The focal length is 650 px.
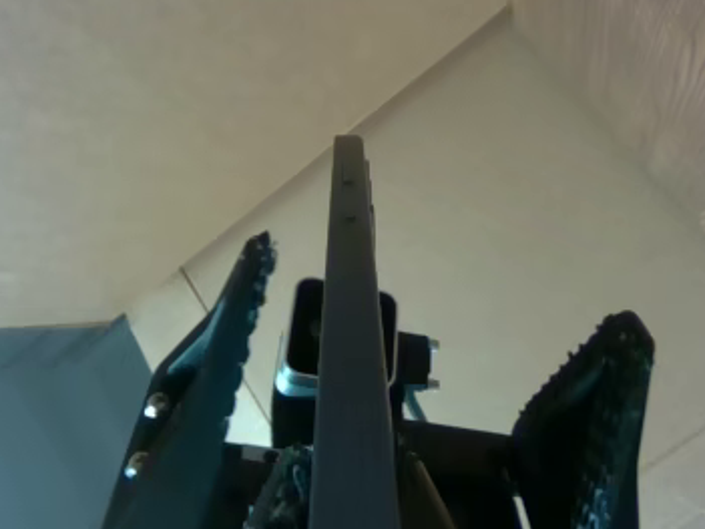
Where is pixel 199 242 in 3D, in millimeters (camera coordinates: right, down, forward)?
(-228, -34, 985)

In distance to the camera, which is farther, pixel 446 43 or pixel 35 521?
pixel 35 521

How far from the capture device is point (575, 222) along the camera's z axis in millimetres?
902

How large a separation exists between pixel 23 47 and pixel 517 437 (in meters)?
0.446

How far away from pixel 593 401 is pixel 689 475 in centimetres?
80.1

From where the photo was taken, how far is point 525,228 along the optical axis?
921 mm

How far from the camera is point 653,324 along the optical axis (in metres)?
0.863

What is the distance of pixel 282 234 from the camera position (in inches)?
39.51

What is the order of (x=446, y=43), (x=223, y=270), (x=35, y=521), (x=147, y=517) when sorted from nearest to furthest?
(x=147, y=517)
(x=446, y=43)
(x=223, y=270)
(x=35, y=521)

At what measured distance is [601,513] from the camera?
16.3 centimetres

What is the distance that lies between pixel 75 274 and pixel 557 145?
26.45 inches

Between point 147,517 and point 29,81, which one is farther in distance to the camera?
point 29,81

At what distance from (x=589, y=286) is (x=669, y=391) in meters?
0.171

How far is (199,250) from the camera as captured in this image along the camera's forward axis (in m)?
1.011

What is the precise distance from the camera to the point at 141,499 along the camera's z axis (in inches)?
5.85

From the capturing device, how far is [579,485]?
0.580 feet

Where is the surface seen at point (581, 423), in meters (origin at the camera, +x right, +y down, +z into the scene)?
(0.065, 0.045, 0.184)

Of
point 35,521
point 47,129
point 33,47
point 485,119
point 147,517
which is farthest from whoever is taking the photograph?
point 35,521

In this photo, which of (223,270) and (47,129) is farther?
(223,270)

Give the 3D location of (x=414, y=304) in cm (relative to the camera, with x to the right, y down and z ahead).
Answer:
(9.2, 5.8, 95.9)

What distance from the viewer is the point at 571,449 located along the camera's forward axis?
0.190m

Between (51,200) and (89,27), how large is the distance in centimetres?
23.0

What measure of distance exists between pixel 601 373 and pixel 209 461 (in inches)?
4.04
